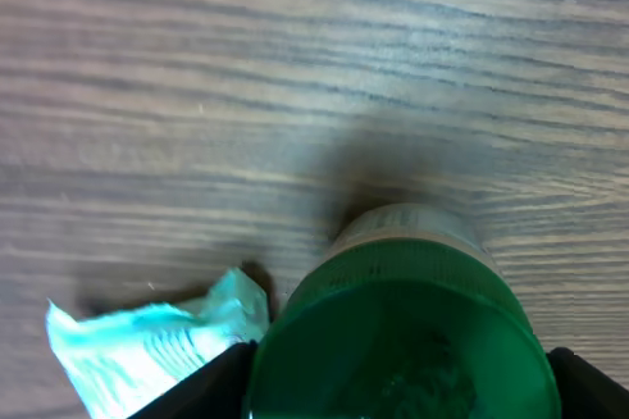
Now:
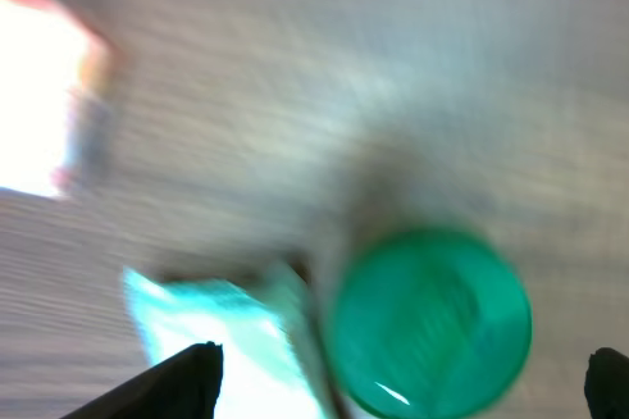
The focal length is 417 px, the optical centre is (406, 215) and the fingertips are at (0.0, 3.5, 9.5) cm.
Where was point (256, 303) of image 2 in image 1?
[199, 325]
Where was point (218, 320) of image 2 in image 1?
[153, 353]
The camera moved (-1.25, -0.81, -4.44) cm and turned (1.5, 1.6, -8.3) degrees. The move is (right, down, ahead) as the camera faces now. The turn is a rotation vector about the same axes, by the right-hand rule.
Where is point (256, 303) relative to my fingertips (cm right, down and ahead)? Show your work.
Match in image 1: (199, 325)
Lens distortion: small
With the camera's turn undone = (199, 325) rotated by (-1.5, -1.6, 8.3) degrees = (168, 306)
Shift in x = 168 - 256 = -88 px
Pixels from centre = 168 - 406 = -238 px
Depth = (focal length · move right - pixels from centre · move ahead) / shift = (417 · (-1.25) - (-238) · (-4.44)) / (-88) = (-521.25 - 1056.72) / (-88) = -1577.97 / (-88) = 17.9 cm
Right of the camera = (x - centre x) · depth / focal length = (256 - 406) · 17.9 / 417 = -6.4 cm
Down from the camera = (y - centre y) · depth / focal length = (303 - 215) · 17.9 / 417 = 3.8 cm
Offset = (right, down, depth) - fingertips = (-6.4, 3.8, 17.9) - (0.0, 3.5, 9.5) = (-6.4, 0.3, 8.4) cm
If I closed now, would that point be between the fingertips? no
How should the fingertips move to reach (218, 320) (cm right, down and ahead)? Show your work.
Match in image 1: (153, 353)
Lens distortion: small
With the camera's turn undone = (153, 353) rotated by (-1.5, -1.6, 8.3) degrees = (116, 328)
Shift in x = 116 - 218 = -102 px
Pixels from centre = 116 - 406 = -290 px
Depth = (focal length · move right - pixels from centre · move ahead) / shift = (417 · (-1.25) - (-290) · (-4.44)) / (-102) = (-521.25 - 1287.6) / (-102) = -1808.85 / (-102) = 17.7 cm
Right of the camera = (x - centre x) · depth / focal length = (218 - 406) · 17.7 / 417 = -8.0 cm
Down from the camera = (y - centre y) · depth / focal length = (320 - 215) · 17.7 / 417 = 4.5 cm
Offset = (right, down, depth) - fingertips = (-8.0, 4.5, 17.7) - (0.0, 3.5, 9.5) = (-8.0, 1.0, 8.2) cm
If I closed now, would that point be between the fingertips? no
